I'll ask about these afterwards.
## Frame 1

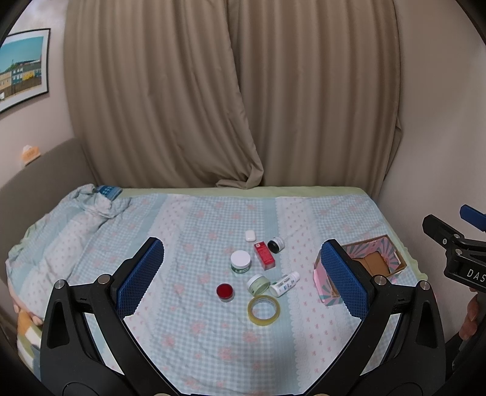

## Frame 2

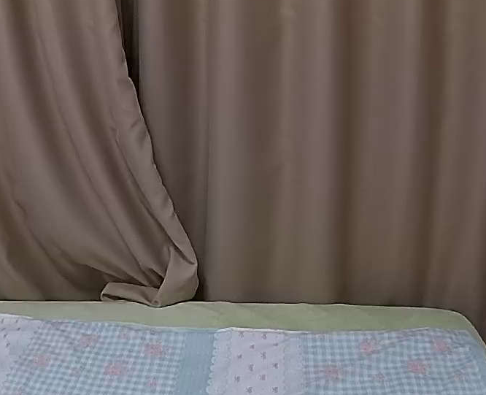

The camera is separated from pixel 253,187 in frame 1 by 44.4 inches.
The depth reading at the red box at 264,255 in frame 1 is 26.8 inches.
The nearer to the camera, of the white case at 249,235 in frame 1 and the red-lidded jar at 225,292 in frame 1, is the red-lidded jar.
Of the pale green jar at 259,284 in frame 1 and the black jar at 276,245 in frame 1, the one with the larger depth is the black jar.
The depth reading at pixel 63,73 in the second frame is 33.4 inches.
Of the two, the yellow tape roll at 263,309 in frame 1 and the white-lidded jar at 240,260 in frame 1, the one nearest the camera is the yellow tape roll.
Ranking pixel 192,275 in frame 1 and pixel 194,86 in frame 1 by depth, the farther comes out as pixel 194,86 in frame 1.
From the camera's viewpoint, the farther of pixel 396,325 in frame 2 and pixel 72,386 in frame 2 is pixel 396,325 in frame 2.
